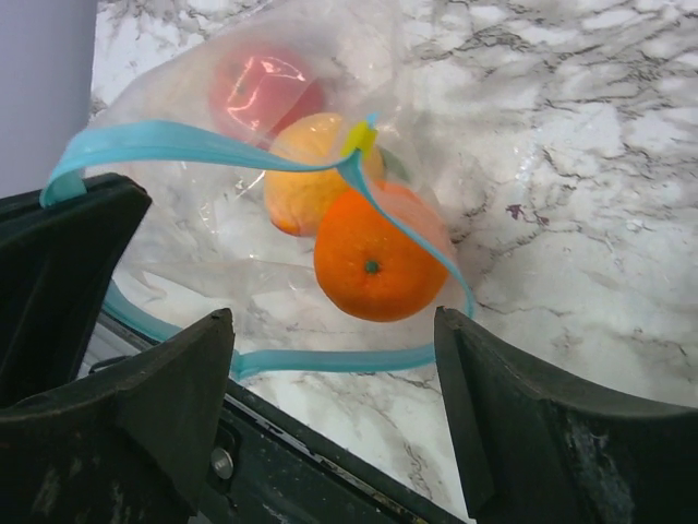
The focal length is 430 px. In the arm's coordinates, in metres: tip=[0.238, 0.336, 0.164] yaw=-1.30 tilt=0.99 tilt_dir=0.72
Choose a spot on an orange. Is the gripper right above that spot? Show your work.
Orange: at (374, 272)
Where the gripper would land: (430, 300)
Error right in the picture ≈ -0.019 m
Error up in the picture ≈ 0.016 m
Picture right, in the arm's axes = (cos(yaw), sin(yaw)) = (cos(-1.30), sin(-1.30)) = (0.267, -0.964)
Picture up, in the arm's axes = (-sin(yaw), cos(yaw)) = (0.964, 0.267)
Move = error right × picture right + error up × picture up = -0.019 × (0.267, -0.964) + 0.016 × (0.964, 0.267) = (0.010, 0.023) m
Target = tip + move = (0.238, 0.336) + (0.010, 0.023) = (0.248, 0.359) m
Length of the move = √(0.010² + 0.023²) = 0.025 m
Lined up (within 0.02 m)? 0.025 ≥ 0.02, so no
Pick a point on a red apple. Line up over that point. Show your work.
Red apple: at (267, 93)
Where the gripper would land: (430, 300)
Error right in the picture ≈ -0.120 m
Error up in the picture ≈ 0.134 m
Picture right, in the arm's axes = (cos(yaw), sin(yaw)) = (cos(-1.30), sin(-1.30)) = (0.267, -0.964)
Picture up, in the arm's axes = (-sin(yaw), cos(yaw)) = (0.964, 0.267)
Move = error right × picture right + error up × picture up = -0.120 × (0.267, -0.964) + 0.134 × (0.964, 0.267) = (0.097, 0.151) m
Target = tip + move = (0.238, 0.336) + (0.097, 0.151) = (0.335, 0.487) m
Length of the move = √(0.097² + 0.151²) = 0.179 m
Lined up before moving (within 0.02 m)? 0.179 ≥ 0.02, so no
